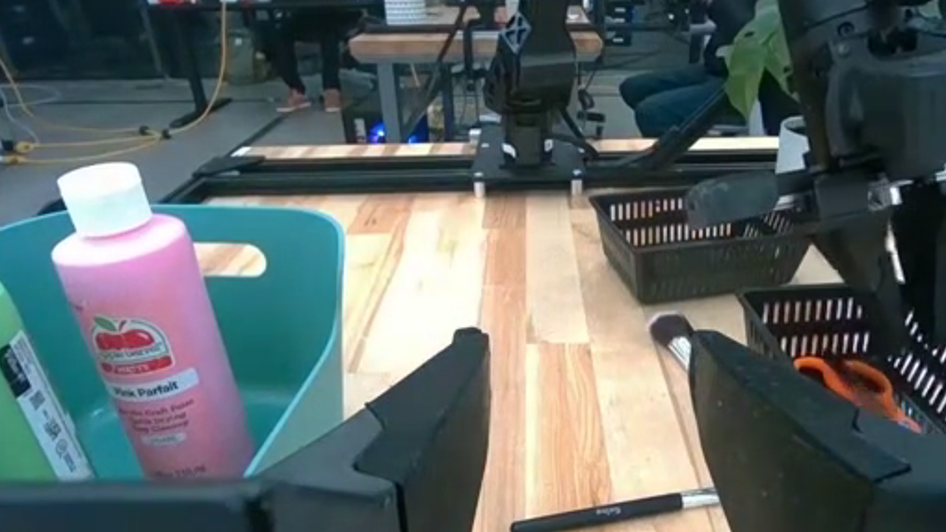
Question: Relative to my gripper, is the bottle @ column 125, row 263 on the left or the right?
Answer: left

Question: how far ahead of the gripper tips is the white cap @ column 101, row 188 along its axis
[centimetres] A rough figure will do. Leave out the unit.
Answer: 13

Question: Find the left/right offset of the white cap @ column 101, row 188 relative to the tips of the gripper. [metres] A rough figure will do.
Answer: left: 0.19

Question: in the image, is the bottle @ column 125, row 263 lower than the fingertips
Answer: no

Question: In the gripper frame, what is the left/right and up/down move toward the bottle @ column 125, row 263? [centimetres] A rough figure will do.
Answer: left: 18, down: 3

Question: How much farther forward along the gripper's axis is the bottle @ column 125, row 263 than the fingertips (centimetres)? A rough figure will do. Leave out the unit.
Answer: 12

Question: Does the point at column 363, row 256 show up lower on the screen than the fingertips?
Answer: no

